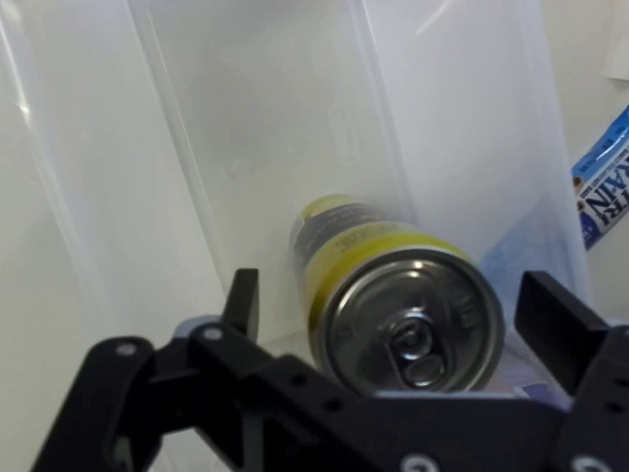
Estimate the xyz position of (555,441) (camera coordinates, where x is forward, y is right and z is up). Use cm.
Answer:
(7.7, 3.8, -3.2)

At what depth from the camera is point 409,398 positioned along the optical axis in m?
0.098

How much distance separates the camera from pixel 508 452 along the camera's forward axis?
83 mm

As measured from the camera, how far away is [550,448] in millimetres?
78

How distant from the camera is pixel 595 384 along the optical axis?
0.092 m

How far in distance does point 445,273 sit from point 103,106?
0.685 ft

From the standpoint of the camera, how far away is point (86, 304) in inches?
11.02

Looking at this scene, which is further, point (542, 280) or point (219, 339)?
point (542, 280)

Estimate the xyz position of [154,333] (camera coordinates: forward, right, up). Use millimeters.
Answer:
(286, -97, -59)

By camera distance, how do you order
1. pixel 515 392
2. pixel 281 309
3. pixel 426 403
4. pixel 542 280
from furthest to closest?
pixel 281 309, pixel 515 392, pixel 542 280, pixel 426 403

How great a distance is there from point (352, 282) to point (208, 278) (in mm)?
155

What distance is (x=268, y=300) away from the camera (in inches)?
11.35

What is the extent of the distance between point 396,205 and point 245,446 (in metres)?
0.207

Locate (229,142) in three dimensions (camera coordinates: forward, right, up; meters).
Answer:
(0.270, -0.048, 0.053)

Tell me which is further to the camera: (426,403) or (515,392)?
(515,392)

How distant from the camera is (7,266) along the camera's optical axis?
27.2 cm

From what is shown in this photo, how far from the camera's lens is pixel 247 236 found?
0.920ft

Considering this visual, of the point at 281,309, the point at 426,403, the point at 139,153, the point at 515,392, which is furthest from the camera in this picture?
the point at 281,309

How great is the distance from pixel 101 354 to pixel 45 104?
0.210 metres

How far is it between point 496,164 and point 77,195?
0.242 metres

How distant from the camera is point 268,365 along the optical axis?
95 millimetres

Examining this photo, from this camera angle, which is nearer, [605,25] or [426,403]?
[426,403]

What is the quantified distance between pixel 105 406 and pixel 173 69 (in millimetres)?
216
